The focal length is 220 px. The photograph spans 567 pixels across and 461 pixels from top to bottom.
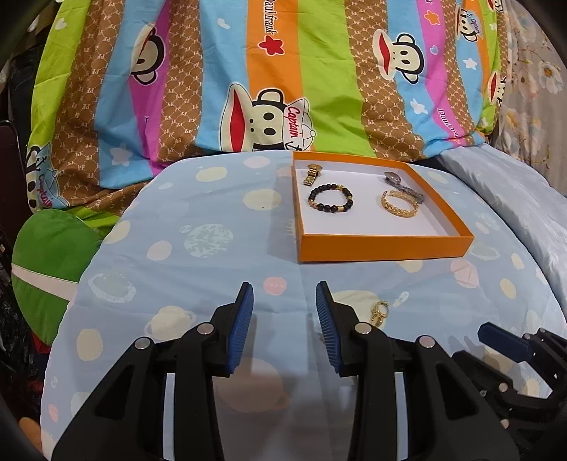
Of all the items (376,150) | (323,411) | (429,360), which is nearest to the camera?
(429,360)

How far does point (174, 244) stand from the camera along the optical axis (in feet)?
0.686

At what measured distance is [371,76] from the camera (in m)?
0.444

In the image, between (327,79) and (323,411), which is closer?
(323,411)

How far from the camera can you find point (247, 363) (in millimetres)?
126

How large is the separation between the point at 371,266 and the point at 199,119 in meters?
0.461

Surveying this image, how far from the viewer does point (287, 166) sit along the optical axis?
1.139ft

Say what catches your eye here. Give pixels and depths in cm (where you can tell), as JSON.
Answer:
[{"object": "gold bangle", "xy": [399, 204]}, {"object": "gold watch", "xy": [312, 174], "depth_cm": 31.3}, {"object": "pale blue pillow", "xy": [514, 199]}, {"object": "black bead bracelet", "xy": [330, 199]}, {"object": "dark watch", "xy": [402, 183], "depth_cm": 32.6}, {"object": "green cushion", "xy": [50, 255]}]

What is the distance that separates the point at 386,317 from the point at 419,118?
1.880 ft

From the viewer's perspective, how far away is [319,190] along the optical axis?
0.929 ft

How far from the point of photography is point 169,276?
17.8 centimetres

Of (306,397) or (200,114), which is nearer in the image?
(306,397)

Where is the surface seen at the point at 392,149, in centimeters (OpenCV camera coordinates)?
(26.6, -19.7, 45.9)

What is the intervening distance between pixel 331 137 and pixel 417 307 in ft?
1.373

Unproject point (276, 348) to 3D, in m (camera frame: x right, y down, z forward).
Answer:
(-0.005, 0.082, 0.136)

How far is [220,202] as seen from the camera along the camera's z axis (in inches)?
10.49

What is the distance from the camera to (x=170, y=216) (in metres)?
0.245

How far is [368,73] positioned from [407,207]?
425 millimetres
